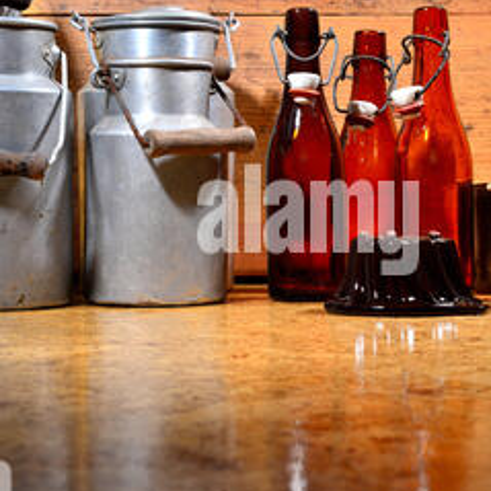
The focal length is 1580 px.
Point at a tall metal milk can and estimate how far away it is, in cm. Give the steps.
Position in the image: (159, 157)
Edge pixels: (157, 305), (161, 9)
Size in pixels = sqrt((161 - 157)**2 + (305 - 9)**2) = 296 px
Actual size ~ 26.9 cm
Distance = focal length * actual size / size in pixels = 1580 * 26.9 / 296 = 143.6 cm
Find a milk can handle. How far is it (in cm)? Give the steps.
Position in the image: (179, 136)
Edge pixels: (70, 21), (249, 150)
Size in pixels = sqrt((249 - 70)**2 + (150 - 21)**2) = 221 px
Actual size ~ 19.4 cm
Distance = focal length * actual size / size in pixels = 1580 * 19.4 / 221 = 138.7 cm
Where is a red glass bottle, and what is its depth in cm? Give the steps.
Position in the image: (305, 167)
Edge pixels: (303, 9), (307, 298)
Size in pixels = sqrt((307 - 303)**2 + (298 - 9)**2) = 289 px
Actual size ~ 27.9 cm
Distance = focal length * actual size / size in pixels = 1580 * 27.9 / 289 = 152.5 cm
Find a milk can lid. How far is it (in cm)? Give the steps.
Position in the image: (161, 19)
Edge pixels: (93, 21), (220, 21)
Size in pixels = 220 - 93 = 127 px
Actual size ~ 11.6 cm
Distance = focal length * actual size / size in pixels = 1580 * 11.6 / 127 = 144.3 cm
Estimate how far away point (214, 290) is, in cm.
146.3
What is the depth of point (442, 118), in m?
1.55
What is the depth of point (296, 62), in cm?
152.8
